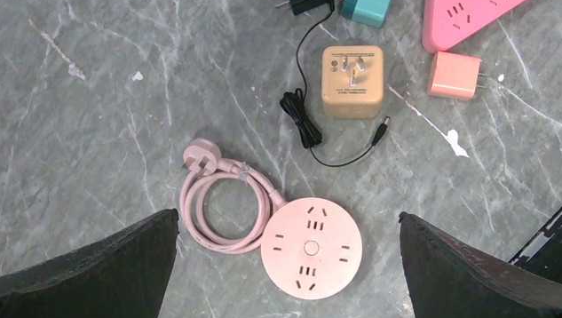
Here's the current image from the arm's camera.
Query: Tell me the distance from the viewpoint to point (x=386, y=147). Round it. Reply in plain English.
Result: The estimated depth of point (x=386, y=147) from the camera is 40 centimetres.
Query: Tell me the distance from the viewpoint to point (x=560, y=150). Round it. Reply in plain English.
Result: The estimated depth of point (x=560, y=150) from the camera is 38 centimetres.
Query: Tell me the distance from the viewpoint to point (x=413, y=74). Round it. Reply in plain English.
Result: The estimated depth of point (x=413, y=74) from the camera is 41 centimetres.
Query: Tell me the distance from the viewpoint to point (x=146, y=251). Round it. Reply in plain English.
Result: The estimated depth of point (x=146, y=251) from the camera is 12 centimetres.
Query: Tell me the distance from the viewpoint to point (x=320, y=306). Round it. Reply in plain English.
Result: The estimated depth of point (x=320, y=306) from the camera is 40 centimetres.
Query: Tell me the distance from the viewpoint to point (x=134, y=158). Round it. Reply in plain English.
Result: The estimated depth of point (x=134, y=158) from the camera is 45 centimetres.
